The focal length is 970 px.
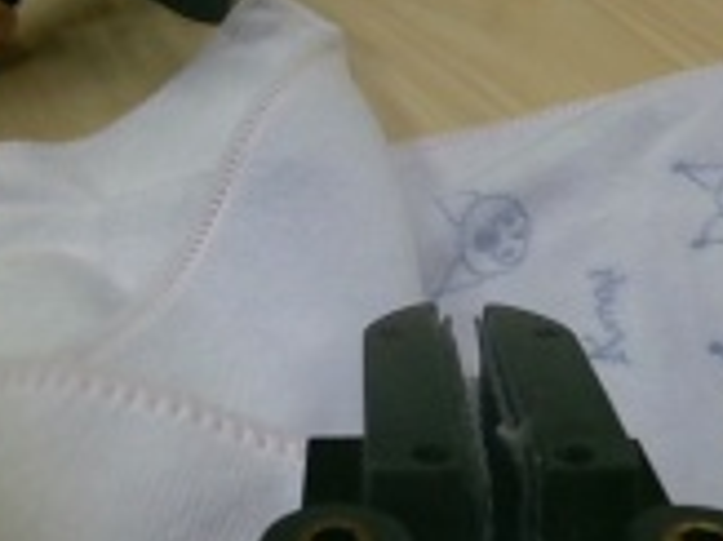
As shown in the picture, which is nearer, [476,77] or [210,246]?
[210,246]

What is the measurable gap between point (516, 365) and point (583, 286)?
0.116 m

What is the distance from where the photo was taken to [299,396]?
7.17 inches

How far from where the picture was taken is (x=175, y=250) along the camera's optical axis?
0.234 meters

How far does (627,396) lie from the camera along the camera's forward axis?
18.6 centimetres

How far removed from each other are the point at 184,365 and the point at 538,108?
121mm

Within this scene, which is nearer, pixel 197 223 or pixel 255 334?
pixel 255 334

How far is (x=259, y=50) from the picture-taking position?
293 mm

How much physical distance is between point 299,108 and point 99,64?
144 millimetres

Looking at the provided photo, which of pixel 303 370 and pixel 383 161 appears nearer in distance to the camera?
pixel 303 370

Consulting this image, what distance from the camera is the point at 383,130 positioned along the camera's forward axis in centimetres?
27.6

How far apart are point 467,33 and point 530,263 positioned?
4.06 inches

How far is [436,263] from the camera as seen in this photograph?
229 millimetres

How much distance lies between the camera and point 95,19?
39.6cm

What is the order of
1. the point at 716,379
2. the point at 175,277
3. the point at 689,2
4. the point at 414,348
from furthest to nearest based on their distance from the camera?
the point at 689,2 → the point at 175,277 → the point at 716,379 → the point at 414,348

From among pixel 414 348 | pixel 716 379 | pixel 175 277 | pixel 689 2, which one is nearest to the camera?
pixel 414 348

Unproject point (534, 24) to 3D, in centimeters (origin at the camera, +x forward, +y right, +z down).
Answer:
(28.4, 5.0, -7.1)

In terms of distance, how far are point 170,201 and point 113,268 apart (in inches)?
1.01

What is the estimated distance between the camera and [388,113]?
28.1cm

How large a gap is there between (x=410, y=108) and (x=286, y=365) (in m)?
0.114

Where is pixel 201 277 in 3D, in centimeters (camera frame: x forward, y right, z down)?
(21.7, -3.6, 0.2)

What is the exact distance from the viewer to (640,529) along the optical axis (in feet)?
0.233

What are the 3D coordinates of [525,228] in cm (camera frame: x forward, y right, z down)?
(22.6, 3.8, -1.0)
